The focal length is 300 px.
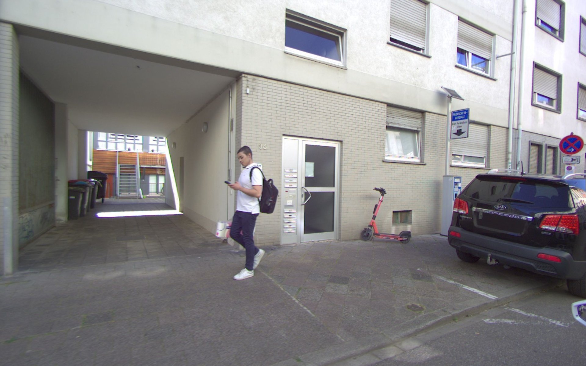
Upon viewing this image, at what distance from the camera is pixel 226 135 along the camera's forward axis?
19.9 ft

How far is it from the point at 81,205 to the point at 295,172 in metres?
7.40

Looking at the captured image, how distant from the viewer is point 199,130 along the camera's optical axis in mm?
8159

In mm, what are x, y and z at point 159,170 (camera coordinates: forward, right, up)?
(21441, -9704, 971)

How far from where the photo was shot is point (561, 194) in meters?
4.04

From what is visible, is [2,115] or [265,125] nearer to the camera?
[2,115]

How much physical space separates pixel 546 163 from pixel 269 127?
12.5m

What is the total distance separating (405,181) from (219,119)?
16.1 feet

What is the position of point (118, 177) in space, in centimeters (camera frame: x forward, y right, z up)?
(2041, -1199, 47)

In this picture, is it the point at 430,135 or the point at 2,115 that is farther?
the point at 430,135

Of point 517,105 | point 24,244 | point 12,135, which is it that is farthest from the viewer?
point 517,105

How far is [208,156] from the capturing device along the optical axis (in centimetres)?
737

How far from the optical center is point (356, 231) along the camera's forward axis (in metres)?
7.10

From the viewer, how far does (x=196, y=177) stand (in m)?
8.57

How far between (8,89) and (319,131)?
502cm

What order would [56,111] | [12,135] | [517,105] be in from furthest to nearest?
1. [517,105]
2. [56,111]
3. [12,135]

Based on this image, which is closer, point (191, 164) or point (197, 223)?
point (197, 223)

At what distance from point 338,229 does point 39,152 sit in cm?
672

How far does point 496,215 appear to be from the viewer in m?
4.47

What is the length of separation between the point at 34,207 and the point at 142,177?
52.0 ft

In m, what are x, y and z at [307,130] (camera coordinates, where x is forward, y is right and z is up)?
(6.30, 0.26, 1.10)

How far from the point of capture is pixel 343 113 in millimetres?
6797

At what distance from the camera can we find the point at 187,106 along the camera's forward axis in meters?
8.46
